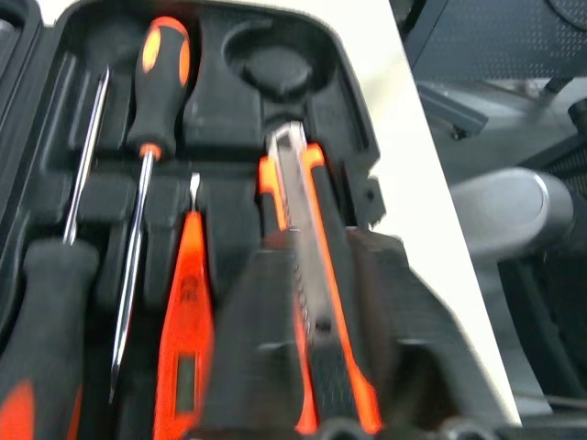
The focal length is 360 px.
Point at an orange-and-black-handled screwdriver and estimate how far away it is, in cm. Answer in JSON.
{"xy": [188, 327], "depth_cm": 11.8}
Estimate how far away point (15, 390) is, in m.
0.10
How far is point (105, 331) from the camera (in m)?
0.12
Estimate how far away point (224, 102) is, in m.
0.17
